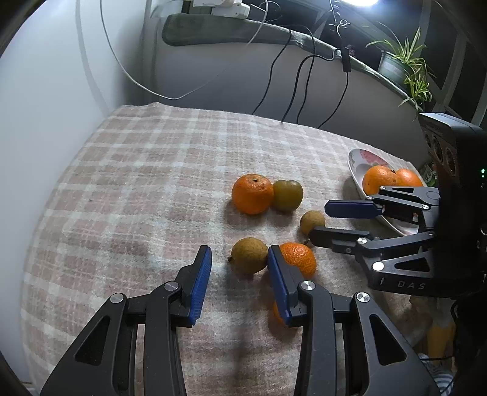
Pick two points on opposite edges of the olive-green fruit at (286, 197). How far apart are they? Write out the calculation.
Actual size ~ 3.1 cm
Edges: (286, 212), (288, 180)
Apparent size = sqrt((288 - 286)**2 + (212 - 180)**2) = 32 px
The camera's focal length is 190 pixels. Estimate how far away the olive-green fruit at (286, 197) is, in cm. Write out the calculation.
Distance = focal length * actual size / apparent size = 190 * 3.1 / 32 = 18.4 cm
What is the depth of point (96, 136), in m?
0.21
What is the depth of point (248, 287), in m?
0.13
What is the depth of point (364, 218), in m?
0.15
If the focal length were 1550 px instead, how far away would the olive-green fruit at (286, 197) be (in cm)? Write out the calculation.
Distance = focal length * actual size / apparent size = 1550 * 3.1 / 32 = 150.2 cm
